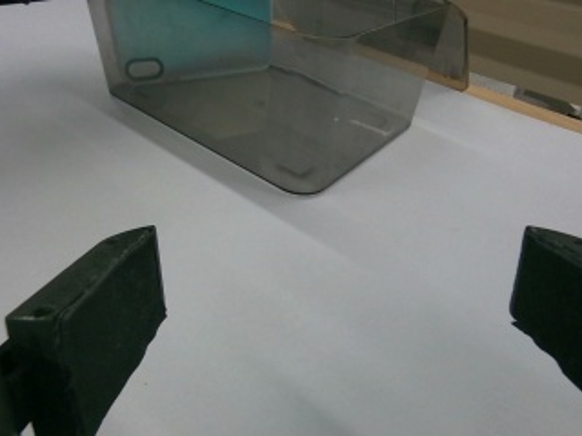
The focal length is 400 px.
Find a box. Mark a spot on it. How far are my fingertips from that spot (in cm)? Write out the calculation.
Where the fingertips would meet: at (332, 240), depth ~ 11.2 cm
Box: at (280, 100), depth ~ 22.1 cm
Ahead = object depth - fingertip depth = 22.1 - 11.2 = 10.9 cm
Right of the fingertips ~ -2.0 cm
Down from the fingertips ~ -7.2 cm
Distance = sqrt(ahead**2 + right**2 + down**2) = sqrt(10.9**2 + (-2.0)**2 + (-7.2)**2) = 13.2 cm
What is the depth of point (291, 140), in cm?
23.2
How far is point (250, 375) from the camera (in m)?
0.161
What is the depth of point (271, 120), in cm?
23.3
